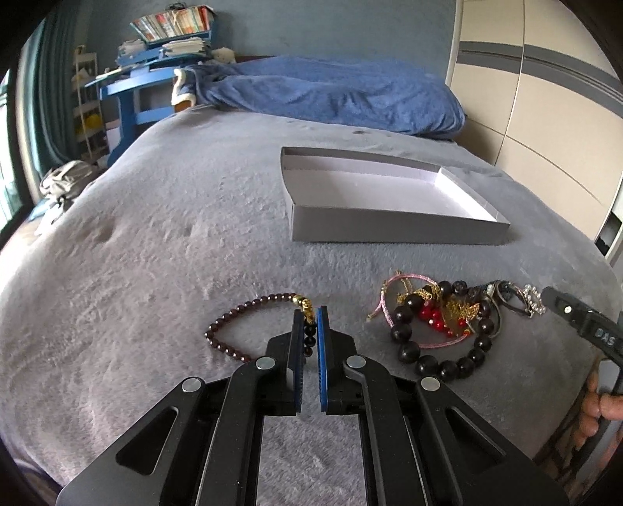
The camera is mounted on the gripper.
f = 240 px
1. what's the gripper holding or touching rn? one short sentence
The jaws are around part of a beaded bracelet, but I can't tell if they've closed on it.
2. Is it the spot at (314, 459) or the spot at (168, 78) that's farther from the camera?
The spot at (168, 78) is further away.
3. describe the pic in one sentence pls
A black two-jaw gripper reaches over a grey-covered bed with beaded bracelets and an open shallow box, with a blue desk, blue bedding and pale cabinets behind.
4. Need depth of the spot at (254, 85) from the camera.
I'd say 82.6 centimetres.
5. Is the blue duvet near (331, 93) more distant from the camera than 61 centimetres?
Yes.
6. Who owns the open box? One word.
Unknown
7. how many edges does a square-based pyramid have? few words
Eight edges
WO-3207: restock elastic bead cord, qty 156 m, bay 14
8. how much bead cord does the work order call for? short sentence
It calls for 156 m of bead cord.
